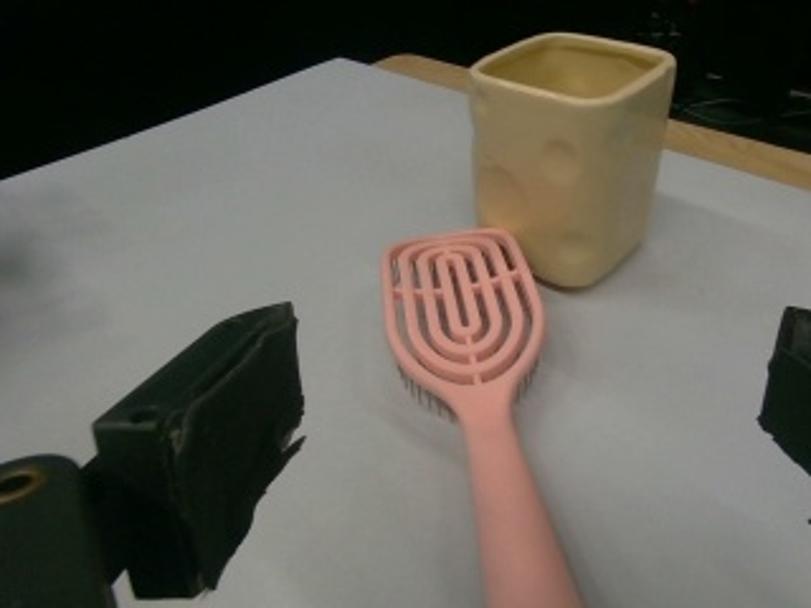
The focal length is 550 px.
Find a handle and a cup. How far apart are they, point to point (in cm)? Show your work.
Handle: at (525, 571), depth ≈ 16.7 cm
Cup: at (530, 97), depth ≈ 24.5 cm
Offset in the image plane ≈ 17.3 cm
Depth offset = 24.5 - 16.7 = 7.8 cm
Total distance = √(offset in the image plane² + depth offset²) = √(17.3² + 7.8²) = 19.0 cm
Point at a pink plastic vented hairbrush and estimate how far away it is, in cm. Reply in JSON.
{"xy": [462, 310], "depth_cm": 26.1}
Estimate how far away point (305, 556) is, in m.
0.207
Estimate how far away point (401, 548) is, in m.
0.208
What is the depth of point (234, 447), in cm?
7.2
